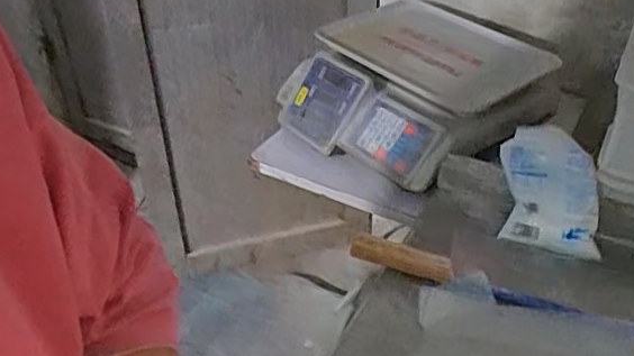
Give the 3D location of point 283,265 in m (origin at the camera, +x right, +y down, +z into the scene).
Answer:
(-0.091, 0.242, 1.803)

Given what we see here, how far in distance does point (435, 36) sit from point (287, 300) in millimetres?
984

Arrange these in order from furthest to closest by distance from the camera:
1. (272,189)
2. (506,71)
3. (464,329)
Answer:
(272,189)
(506,71)
(464,329)

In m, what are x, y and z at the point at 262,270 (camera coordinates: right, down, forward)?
(-0.150, 0.254, 1.804)

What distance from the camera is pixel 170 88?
1411 mm

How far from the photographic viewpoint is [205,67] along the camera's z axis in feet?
4.54

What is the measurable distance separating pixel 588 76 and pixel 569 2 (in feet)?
0.62

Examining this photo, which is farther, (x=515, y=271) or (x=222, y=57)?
(x=222, y=57)

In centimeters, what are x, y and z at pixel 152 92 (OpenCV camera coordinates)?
(-34.6, -18.0, 138.2)

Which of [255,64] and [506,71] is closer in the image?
[506,71]

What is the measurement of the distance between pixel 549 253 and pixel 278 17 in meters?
0.78

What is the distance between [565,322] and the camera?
67.3 cm

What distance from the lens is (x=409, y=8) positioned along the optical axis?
1.15 meters

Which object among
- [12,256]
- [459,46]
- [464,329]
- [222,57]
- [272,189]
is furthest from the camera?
[272,189]

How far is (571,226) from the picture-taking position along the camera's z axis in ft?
2.49

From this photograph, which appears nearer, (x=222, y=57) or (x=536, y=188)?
(x=536, y=188)

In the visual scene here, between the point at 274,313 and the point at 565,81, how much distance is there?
0.93 meters

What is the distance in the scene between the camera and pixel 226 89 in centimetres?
142.2

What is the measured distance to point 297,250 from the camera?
178.1 cm

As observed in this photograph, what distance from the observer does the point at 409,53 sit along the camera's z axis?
39.60 inches

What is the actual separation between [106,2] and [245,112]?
362mm

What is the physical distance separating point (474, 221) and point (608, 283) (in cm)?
17.0

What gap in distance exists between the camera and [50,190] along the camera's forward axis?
0.27 meters
